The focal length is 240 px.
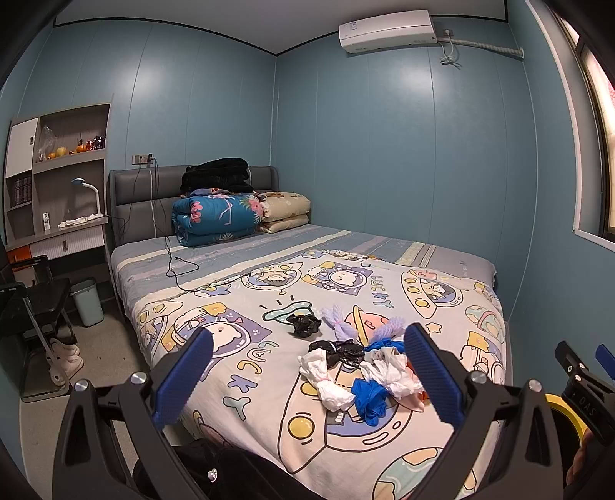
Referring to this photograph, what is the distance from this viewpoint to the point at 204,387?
0.397 metres

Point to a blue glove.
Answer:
(369, 395)

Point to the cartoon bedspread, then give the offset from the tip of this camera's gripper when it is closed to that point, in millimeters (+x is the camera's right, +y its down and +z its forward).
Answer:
(269,308), offset (-119, 111, 592)

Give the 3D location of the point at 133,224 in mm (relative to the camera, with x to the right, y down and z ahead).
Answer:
(-1357, -291, 1454)

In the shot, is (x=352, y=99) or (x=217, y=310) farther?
(x=352, y=99)

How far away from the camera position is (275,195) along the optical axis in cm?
213.1

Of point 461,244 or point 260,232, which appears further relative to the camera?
point 260,232

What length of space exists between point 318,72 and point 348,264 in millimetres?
2128

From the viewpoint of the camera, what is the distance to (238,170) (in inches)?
66.66

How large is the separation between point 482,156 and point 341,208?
135.1 centimetres

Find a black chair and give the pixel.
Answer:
[35,304]

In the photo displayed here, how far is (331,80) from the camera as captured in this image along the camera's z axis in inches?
72.01

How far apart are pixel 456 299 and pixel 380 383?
502 mm

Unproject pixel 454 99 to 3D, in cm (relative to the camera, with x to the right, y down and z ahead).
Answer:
(112.4, -124.6, 123.3)

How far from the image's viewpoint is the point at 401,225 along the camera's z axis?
72.10 inches

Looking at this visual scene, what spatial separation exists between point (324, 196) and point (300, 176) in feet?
1.263

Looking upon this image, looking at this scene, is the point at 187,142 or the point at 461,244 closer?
the point at 461,244

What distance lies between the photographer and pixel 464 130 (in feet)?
4.184

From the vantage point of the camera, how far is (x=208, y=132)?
1.911m

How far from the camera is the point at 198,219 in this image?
54.78 inches

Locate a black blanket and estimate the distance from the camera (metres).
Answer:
[217, 175], 1.583 metres

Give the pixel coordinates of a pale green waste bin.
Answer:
[90, 302]

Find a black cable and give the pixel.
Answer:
(169, 259)
